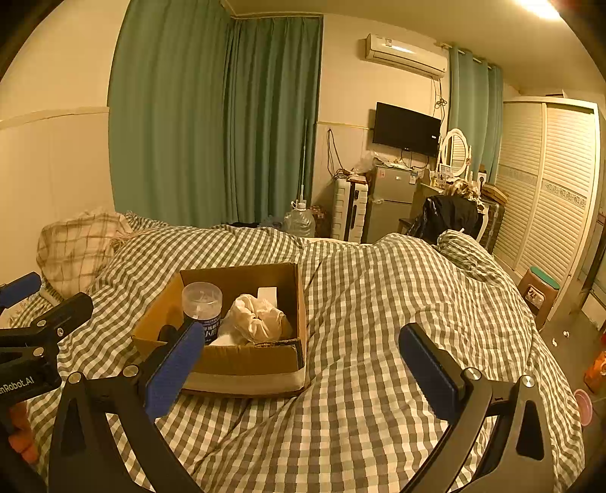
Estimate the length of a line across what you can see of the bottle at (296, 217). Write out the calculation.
Real size ≈ 24.9 cm
Edge pixels: (284, 217), (314, 219)
Apparent size = √((314 - 284)² + (219 - 217)²) = 30 px
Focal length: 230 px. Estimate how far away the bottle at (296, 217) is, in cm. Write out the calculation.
Distance = focal length · real size / apparent size = 230 · 24.9 / 30 = 190.9 cm
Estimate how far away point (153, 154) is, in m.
1.05
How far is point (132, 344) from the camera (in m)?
0.28
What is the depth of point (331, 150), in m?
2.17
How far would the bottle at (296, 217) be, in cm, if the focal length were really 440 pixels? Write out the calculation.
Distance = focal length · real size / apparent size = 440 · 24.9 / 30 = 365.2 cm
